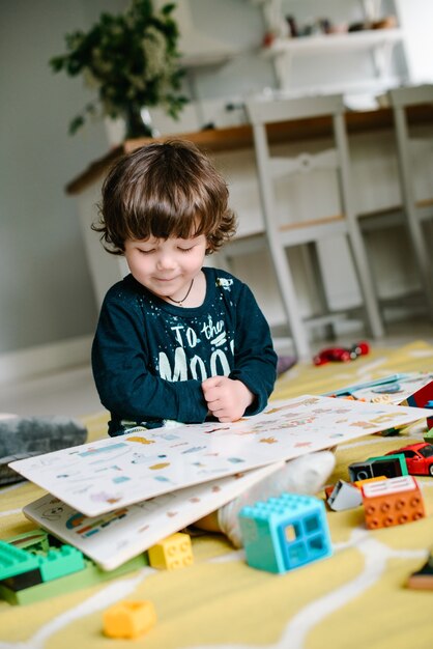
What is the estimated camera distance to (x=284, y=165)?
2.68 metres

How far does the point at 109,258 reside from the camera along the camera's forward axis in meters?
2.98

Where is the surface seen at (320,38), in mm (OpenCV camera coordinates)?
(521, -1428, 4133)

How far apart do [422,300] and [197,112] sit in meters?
1.72

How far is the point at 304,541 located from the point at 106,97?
2.34 m

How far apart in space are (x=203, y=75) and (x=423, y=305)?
202cm

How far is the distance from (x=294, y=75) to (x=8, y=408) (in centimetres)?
246

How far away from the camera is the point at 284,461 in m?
0.88

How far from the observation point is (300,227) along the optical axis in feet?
8.94

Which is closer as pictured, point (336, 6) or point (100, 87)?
point (100, 87)

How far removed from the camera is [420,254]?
292 centimetres

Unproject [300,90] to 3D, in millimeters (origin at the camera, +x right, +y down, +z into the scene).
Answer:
(444, -1230, 4348)

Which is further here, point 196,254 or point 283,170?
point 283,170

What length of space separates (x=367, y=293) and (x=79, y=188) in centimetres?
118

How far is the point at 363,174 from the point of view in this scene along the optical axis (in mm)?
3285

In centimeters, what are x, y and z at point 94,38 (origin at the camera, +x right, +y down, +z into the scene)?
(-41, -96, 278)

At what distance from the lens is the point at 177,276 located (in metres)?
1.14

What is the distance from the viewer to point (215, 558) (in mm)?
852

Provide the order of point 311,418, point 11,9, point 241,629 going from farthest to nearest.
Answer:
1. point 11,9
2. point 311,418
3. point 241,629

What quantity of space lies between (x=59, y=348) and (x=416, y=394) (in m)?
3.26

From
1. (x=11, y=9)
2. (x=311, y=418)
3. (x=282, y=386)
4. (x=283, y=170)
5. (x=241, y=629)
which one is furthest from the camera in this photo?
(x=11, y=9)

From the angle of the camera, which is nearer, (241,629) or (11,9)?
(241,629)

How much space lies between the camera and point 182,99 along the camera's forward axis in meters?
3.00
